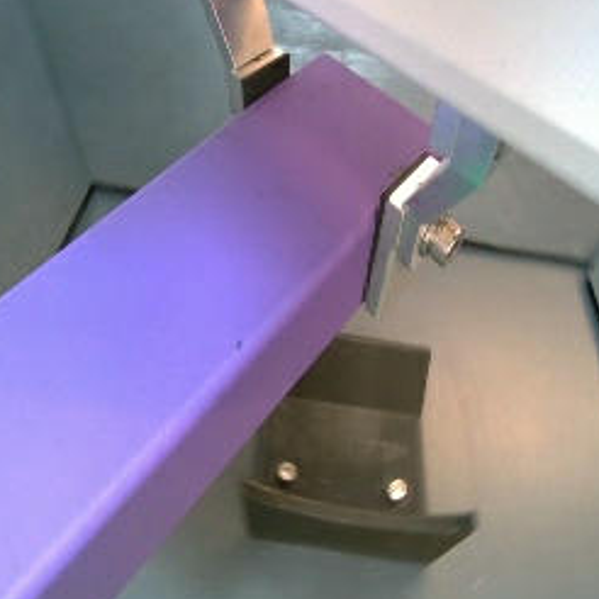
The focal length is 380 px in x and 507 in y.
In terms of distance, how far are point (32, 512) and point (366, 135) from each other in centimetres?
12.9

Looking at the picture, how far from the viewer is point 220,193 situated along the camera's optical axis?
0.13m

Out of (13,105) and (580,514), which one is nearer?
(580,514)

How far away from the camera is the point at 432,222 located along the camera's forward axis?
115mm

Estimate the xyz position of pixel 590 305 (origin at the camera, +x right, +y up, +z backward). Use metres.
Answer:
(0.272, -0.004, -0.357)

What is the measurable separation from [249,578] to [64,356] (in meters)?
0.19

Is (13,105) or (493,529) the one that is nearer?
(493,529)

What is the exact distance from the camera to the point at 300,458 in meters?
0.27

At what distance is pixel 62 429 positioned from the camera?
0.09 metres

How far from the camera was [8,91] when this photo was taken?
336 mm

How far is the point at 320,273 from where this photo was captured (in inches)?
4.47

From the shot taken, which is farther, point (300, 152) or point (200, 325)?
point (300, 152)

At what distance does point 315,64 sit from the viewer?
6.27 inches

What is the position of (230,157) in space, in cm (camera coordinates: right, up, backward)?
(-2.5, 3.8, -13.5)

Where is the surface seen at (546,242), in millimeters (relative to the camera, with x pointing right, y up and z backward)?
(243, 42, -375)

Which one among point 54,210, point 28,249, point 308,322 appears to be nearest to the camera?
point 308,322

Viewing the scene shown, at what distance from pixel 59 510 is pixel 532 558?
0.29 metres

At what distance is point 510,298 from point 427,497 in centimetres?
17.4

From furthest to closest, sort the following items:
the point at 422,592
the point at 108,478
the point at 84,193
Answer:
the point at 84,193, the point at 422,592, the point at 108,478

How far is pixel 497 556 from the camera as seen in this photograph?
0.25m

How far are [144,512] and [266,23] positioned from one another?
0.449 feet

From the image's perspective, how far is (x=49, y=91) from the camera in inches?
14.45

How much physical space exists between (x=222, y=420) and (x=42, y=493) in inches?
1.68
